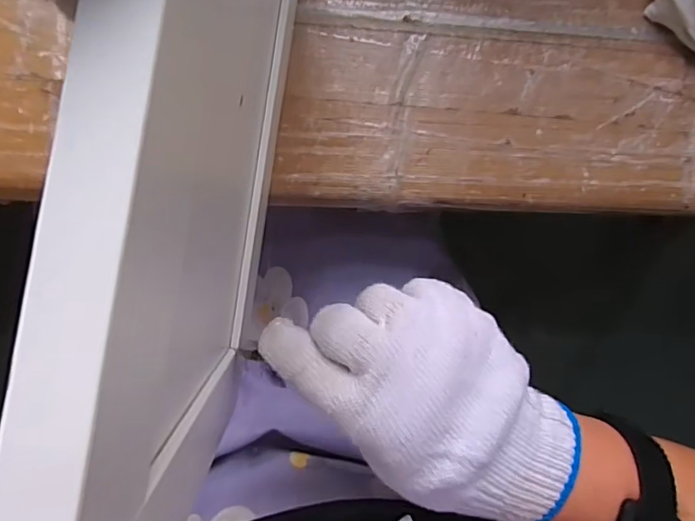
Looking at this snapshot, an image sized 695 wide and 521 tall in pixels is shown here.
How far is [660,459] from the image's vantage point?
0.258m

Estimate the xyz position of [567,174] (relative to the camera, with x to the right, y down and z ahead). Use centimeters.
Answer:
(13.4, -5.2, 30.3)

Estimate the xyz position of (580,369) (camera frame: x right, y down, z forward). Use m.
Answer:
(0.546, 0.251, 1.211)

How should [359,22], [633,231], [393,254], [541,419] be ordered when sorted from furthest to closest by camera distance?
1. [633,231]
2. [393,254]
3. [359,22]
4. [541,419]

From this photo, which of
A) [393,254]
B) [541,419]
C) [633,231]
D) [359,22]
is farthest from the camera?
[633,231]

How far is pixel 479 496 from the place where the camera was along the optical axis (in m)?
0.231

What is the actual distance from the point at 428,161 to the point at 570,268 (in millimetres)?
1033

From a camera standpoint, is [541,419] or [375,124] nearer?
[541,419]

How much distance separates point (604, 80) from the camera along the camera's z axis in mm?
300

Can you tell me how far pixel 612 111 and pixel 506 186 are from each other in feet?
0.277

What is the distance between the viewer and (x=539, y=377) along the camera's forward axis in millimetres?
1273

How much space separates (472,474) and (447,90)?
0.202m

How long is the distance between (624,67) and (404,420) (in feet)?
0.820

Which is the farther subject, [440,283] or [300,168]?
[300,168]

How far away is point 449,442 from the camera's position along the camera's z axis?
21.9 cm

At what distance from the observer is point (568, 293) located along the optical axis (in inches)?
47.96

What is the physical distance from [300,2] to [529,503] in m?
0.281

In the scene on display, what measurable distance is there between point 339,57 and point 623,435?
25.2 centimetres

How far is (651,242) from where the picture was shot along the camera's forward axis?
1.090 metres

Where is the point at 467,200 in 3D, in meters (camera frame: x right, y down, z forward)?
(0.072, -0.036, 0.305)

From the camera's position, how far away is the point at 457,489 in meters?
0.224

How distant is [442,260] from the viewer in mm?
394
